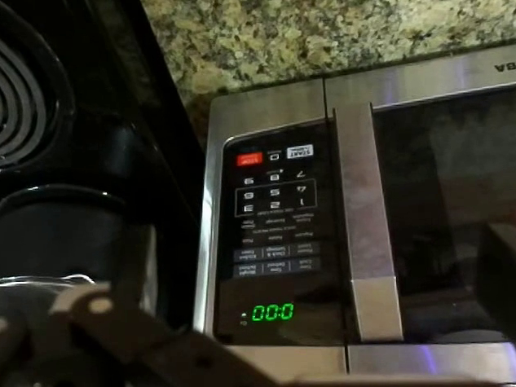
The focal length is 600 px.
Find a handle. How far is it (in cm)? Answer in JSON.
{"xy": [369, 210], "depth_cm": 40.9}
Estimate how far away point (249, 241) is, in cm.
42.5
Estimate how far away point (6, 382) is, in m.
0.095
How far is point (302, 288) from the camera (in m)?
0.387
